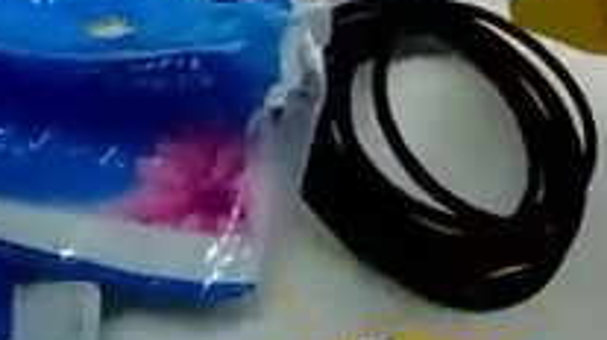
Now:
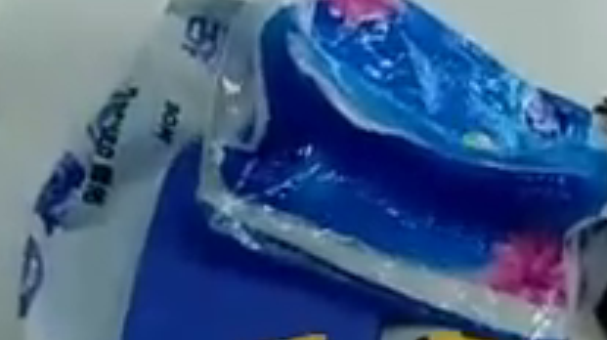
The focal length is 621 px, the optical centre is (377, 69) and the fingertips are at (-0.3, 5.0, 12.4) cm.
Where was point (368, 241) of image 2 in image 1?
out of view
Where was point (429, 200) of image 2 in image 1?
[42, 115]
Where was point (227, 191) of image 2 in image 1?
out of view
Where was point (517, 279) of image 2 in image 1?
[181, 204]
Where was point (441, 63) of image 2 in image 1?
out of view
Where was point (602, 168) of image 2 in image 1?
[260, 36]
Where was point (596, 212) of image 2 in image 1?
[264, 97]
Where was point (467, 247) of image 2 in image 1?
[98, 169]
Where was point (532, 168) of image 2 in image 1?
[149, 52]
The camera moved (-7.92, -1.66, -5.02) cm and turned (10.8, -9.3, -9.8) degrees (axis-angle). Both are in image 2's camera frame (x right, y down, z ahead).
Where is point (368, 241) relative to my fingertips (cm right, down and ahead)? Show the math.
Match in image 1: out of view, so can't triangulate
Depth ≈ 18.0 cm
Right of the camera = (x - centre x) × depth / focal length = (368 - 377) × 18.0 / 621 = -0.3 cm
Down from the camera = (y - centre y) × depth / focal length = (241 - 69) × 18.0 / 621 = 5.0 cm
From the fingertips = (right, down, depth) - fingertips = (-0.3, 5.0, 18.0) - (-0.3, 5.0, 12.4) = (0.0, 0.0, 5.6) cm
Is that point where the fingertips would close? no
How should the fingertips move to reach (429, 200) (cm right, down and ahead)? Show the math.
Match in image 1: (42, 115)
Lens distortion: too large to triangulate
Depth ≈ 19.1 cm
Right of the camera = (x - centre x) × depth / focal length = (429 - 377) × 19.1 / 621 = 1.6 cm
Down from the camera = (y - centre y) × depth / focal length = (200 - 69) × 19.1 / 621 = 4.0 cm
From the fingertips = (right, down, depth) - fingertips = (1.6, 4.0, 19.1) - (-0.3, 5.0, 12.4) = (1.9, -1.0, 6.7) cm
Is that point where the fingertips would close? no
